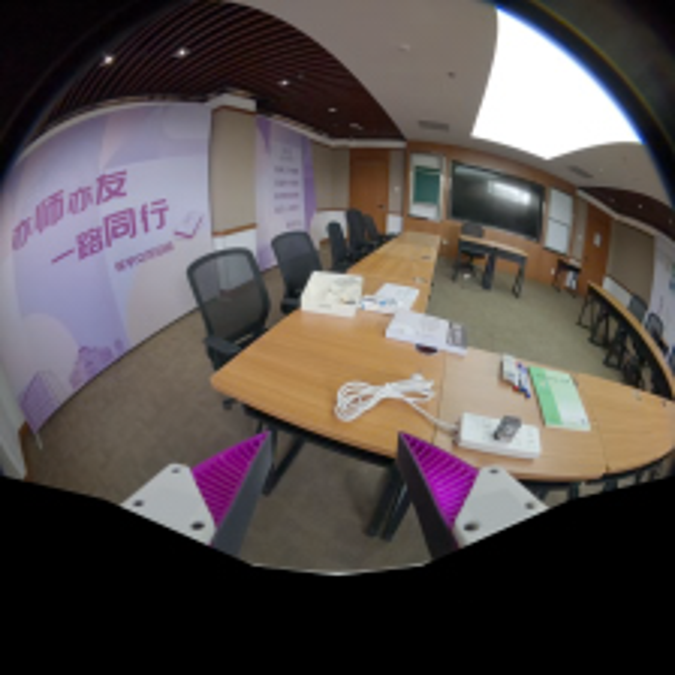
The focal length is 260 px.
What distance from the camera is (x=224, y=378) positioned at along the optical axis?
0.686 m

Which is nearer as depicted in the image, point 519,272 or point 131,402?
point 131,402

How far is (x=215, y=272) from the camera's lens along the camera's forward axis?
4.083 ft

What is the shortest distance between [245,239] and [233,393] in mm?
2844

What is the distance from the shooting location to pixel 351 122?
3422 mm

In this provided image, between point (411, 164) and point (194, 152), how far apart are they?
4.465 meters

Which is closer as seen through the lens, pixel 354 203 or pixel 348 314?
pixel 348 314

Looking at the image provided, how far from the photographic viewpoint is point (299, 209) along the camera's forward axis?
428.3cm

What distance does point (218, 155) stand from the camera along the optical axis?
2.142 m

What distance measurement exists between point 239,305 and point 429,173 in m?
5.218

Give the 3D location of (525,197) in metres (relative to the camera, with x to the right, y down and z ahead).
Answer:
(4.018, -2.974, 3.903)

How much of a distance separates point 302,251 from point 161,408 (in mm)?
1536

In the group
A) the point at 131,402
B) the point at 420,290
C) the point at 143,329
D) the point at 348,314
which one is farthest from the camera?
the point at 143,329

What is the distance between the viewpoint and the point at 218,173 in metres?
2.258

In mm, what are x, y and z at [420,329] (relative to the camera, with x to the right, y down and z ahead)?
(292, -23, 905)

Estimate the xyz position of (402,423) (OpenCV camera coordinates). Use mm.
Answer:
(147, 199, 569)

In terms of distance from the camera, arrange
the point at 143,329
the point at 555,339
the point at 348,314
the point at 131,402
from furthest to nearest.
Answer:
the point at 555,339 → the point at 143,329 → the point at 131,402 → the point at 348,314

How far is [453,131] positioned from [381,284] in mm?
4007

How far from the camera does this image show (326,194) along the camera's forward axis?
515.1 cm

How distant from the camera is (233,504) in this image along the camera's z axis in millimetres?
77

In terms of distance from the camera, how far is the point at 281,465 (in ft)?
3.973

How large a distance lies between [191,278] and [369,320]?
0.863 meters

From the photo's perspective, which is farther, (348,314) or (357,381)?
(348,314)
